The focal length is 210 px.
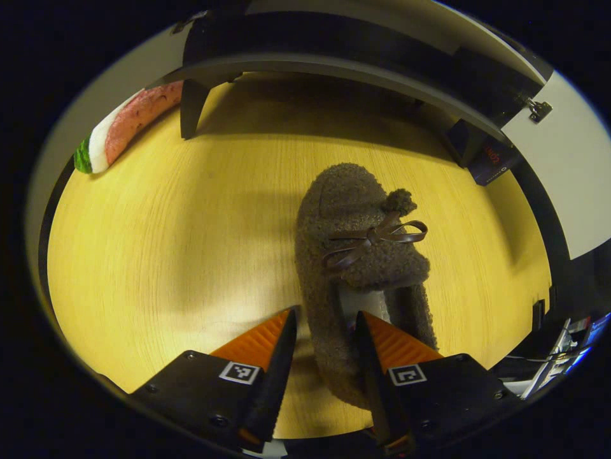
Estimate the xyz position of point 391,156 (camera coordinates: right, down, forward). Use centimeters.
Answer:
(12.4, -12.4, 26.4)

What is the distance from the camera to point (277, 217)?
0.198 meters

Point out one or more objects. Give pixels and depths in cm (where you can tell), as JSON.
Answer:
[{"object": "shoe", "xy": [361, 267]}, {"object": "floor", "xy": [175, 242], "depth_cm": 17.2}]

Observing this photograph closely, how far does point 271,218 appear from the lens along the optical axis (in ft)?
0.645

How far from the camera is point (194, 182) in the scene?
0.658 ft

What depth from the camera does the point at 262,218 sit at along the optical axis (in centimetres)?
19.5

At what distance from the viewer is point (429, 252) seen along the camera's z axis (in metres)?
0.205

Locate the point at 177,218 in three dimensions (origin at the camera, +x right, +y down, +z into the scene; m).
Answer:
(-0.133, -0.013, 0.182)

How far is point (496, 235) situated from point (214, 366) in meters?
0.414

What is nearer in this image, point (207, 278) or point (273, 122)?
point (207, 278)

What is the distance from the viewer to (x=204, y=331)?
14.3 centimetres

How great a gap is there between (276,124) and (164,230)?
0.703 feet

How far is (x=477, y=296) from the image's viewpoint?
18.6cm

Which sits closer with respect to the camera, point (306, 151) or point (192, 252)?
point (192, 252)

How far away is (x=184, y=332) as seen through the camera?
139 mm

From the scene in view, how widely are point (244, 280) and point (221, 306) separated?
0.035 metres

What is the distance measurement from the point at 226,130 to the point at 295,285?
9.69 inches

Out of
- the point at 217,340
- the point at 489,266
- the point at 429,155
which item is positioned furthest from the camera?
the point at 429,155
